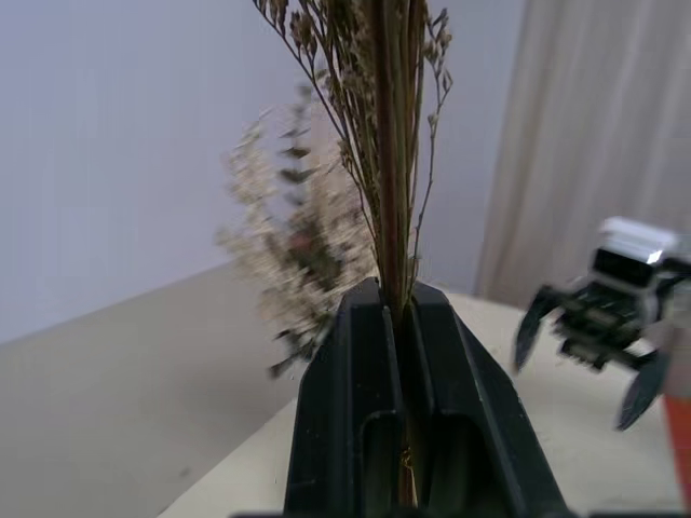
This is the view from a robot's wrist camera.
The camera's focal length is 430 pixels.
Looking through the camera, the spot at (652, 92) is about 1.023 meters away.
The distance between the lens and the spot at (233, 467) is 0.409 meters.
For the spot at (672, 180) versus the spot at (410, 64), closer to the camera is the spot at (410, 64).
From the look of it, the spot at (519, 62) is 1.169 meters from the camera.
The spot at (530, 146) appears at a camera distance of 1.209 meters.
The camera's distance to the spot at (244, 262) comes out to 0.282 meters.
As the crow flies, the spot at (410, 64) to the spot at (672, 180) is 1.272 meters.
